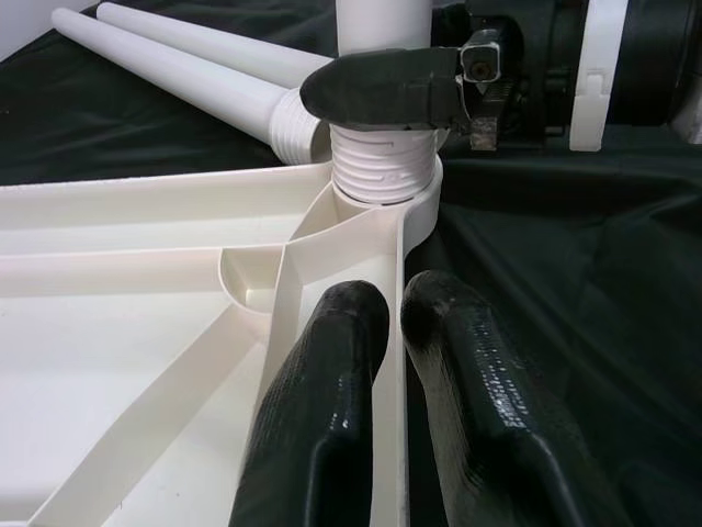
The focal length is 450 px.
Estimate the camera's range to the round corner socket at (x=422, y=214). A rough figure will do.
The depth is 23 cm.
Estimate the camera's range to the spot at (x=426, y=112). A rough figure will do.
The depth is 16 cm.
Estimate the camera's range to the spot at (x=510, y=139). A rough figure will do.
The depth is 16 cm.
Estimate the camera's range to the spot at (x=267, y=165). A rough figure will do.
The depth is 34 cm.
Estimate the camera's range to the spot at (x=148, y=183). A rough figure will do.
The depth is 25 cm.
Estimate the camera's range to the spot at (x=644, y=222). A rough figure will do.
The depth is 26 cm.
